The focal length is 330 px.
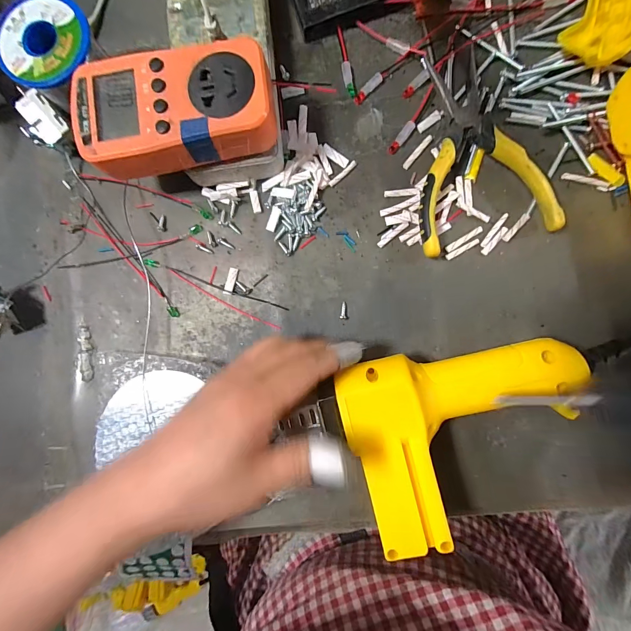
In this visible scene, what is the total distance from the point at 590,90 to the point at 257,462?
0.352 metres

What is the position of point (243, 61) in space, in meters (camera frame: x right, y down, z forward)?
(-0.045, -0.157, 0.204)

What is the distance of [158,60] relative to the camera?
20.8 centimetres

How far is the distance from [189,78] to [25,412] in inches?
11.38

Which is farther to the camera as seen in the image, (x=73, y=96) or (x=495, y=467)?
(x=495, y=467)

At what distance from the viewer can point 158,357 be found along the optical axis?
247 mm

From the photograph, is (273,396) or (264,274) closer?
(273,396)

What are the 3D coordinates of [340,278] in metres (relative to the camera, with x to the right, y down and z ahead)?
(0.020, -0.029, 0.259)

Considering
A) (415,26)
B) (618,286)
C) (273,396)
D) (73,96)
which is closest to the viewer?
(273,396)

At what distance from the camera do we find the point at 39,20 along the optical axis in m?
0.223

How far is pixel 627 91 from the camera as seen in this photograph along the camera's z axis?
225mm

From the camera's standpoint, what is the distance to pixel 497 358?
209 mm

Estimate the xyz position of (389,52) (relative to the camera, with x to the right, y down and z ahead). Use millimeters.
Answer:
(60, -211, 265)

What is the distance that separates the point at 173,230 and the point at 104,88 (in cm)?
9.9

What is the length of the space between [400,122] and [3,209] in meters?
0.345

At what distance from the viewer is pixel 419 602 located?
0.213 m

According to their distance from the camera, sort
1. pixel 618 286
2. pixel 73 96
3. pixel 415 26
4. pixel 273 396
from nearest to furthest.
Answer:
pixel 273 396 → pixel 73 96 → pixel 618 286 → pixel 415 26

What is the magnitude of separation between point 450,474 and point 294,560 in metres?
0.173

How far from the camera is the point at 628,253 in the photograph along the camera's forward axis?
0.241 m

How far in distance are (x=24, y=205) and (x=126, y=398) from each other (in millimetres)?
193

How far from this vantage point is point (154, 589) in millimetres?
851

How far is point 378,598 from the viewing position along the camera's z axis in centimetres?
22.1

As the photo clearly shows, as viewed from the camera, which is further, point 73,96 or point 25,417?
point 25,417
